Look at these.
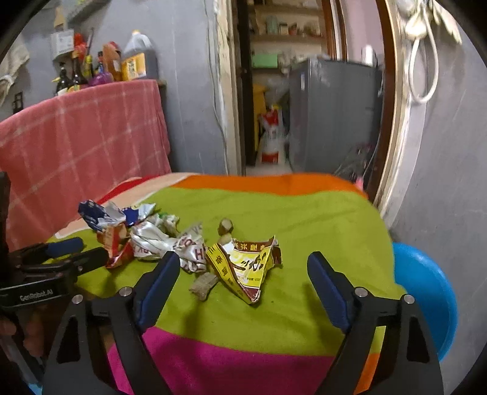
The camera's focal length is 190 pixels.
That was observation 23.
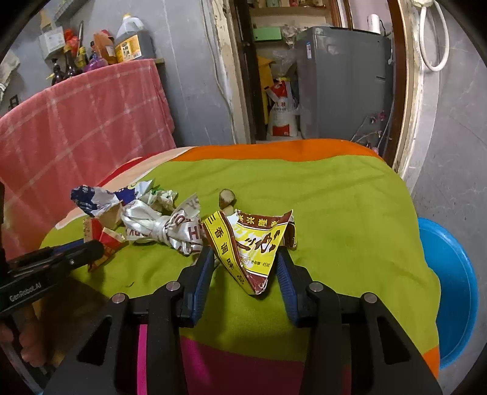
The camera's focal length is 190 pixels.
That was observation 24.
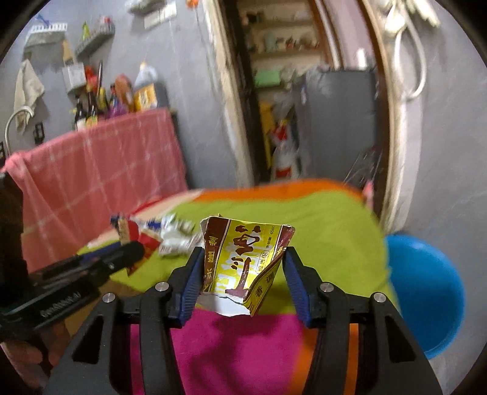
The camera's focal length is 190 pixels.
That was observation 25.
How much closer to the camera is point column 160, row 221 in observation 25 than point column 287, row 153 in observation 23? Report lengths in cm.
124.2
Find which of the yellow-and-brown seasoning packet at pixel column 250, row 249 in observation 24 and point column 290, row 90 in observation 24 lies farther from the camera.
point column 290, row 90 in observation 24
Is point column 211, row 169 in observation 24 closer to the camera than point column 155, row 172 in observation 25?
Yes.
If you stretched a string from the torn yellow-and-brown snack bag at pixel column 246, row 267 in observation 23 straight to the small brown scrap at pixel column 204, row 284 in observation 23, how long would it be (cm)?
4.4
